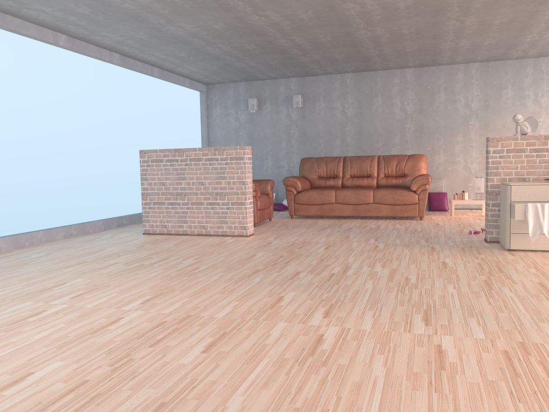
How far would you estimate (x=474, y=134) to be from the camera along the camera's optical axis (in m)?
8.07

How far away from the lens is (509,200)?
168 inches

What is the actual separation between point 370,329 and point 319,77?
7116 millimetres

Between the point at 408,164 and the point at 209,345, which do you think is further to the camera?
the point at 408,164

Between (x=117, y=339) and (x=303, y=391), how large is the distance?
1.03 meters

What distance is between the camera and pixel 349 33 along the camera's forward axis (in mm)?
6020

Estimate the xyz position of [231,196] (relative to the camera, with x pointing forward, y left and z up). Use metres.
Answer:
(5.57, 0.51, 0.11)

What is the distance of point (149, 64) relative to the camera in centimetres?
754

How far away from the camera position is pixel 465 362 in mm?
1928

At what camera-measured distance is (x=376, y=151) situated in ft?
28.2

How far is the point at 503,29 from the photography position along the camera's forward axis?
6010 millimetres

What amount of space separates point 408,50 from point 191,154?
3639mm

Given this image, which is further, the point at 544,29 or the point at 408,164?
the point at 408,164

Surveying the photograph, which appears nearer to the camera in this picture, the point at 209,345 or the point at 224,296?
the point at 209,345

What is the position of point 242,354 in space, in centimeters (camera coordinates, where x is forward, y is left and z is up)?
(206, 14, -64)

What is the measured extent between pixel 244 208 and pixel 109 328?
3180 mm

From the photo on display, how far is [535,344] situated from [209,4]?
13.8ft

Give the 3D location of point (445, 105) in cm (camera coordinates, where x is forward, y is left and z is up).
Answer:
(817, -293, 173)

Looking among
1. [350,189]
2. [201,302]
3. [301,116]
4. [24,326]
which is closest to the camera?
[24,326]

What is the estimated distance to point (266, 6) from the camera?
4.94 metres

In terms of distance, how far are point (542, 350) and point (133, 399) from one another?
1677 mm

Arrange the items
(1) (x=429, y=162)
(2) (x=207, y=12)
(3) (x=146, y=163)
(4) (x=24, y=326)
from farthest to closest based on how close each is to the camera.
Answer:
(1) (x=429, y=162) → (3) (x=146, y=163) → (2) (x=207, y=12) → (4) (x=24, y=326)

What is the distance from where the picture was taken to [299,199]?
7.28 m
